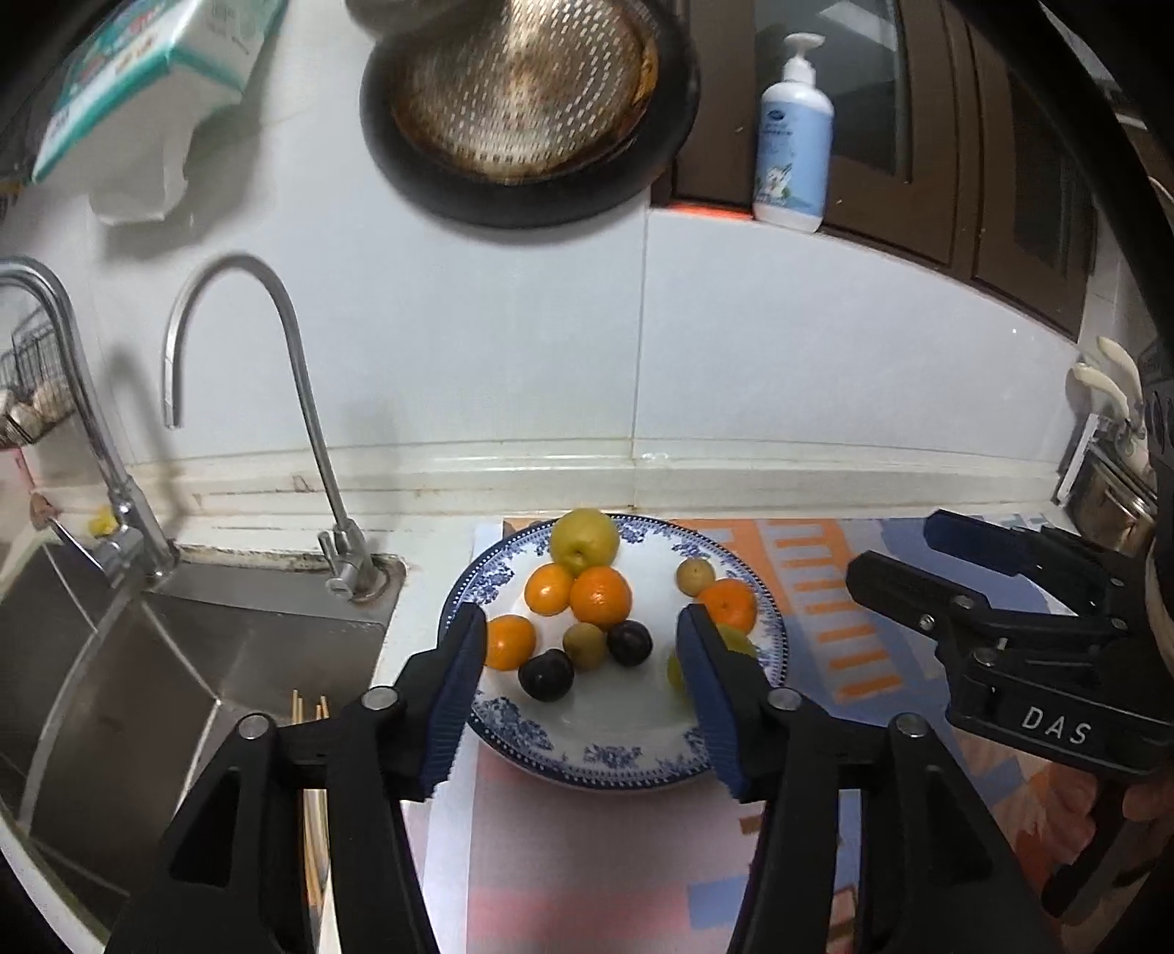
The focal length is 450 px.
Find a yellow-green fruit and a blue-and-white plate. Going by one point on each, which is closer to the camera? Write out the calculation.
Yellow-green fruit: pixel (585, 538), depth ≈ 29.2 cm
Blue-and-white plate: pixel (621, 730), depth ≈ 21.7 cm
Comparison: 21.7 < 29.2
Closer to the camera: blue-and-white plate
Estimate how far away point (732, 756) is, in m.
0.066
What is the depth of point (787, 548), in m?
0.342
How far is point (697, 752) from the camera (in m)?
0.198
